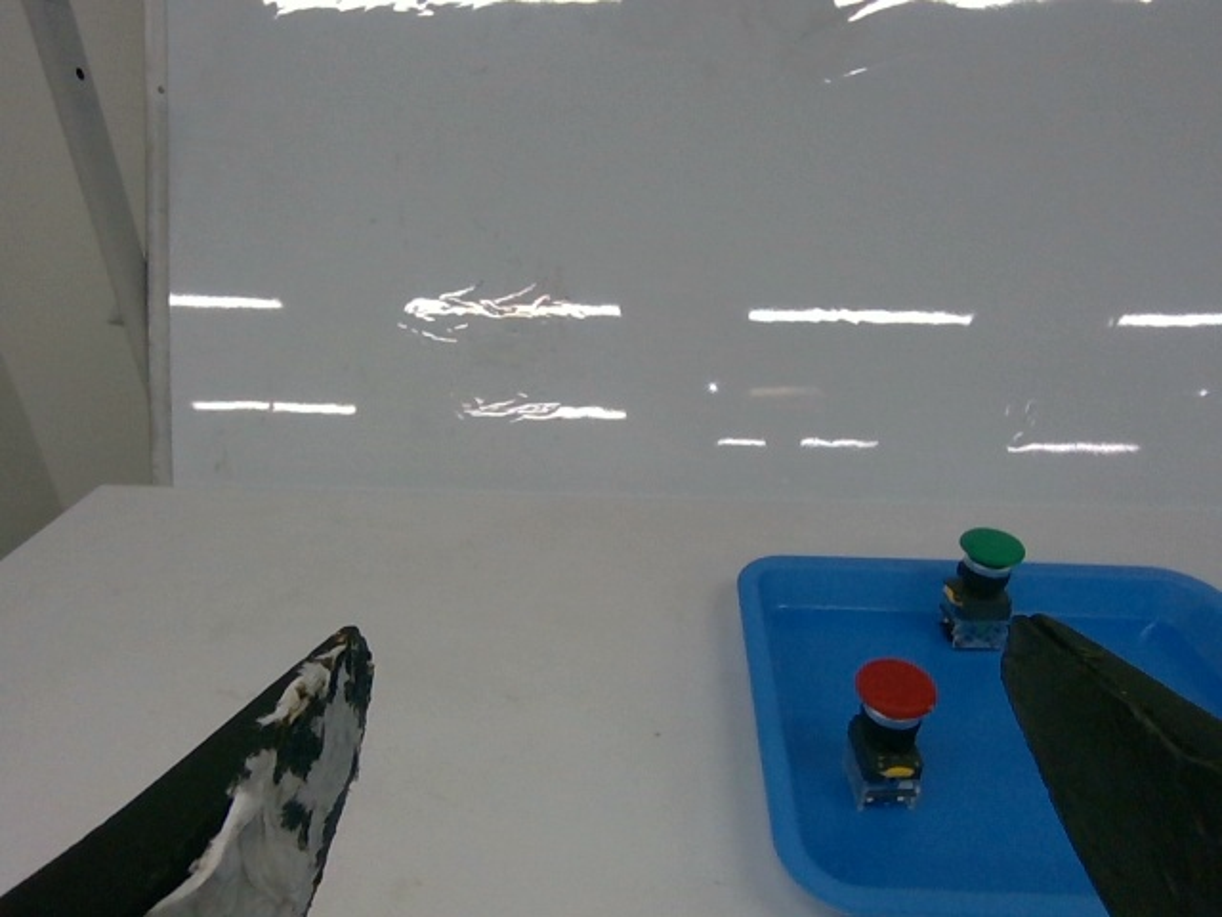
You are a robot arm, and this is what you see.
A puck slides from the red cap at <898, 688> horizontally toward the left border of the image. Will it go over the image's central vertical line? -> yes
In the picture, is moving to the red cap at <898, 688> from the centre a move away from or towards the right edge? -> towards
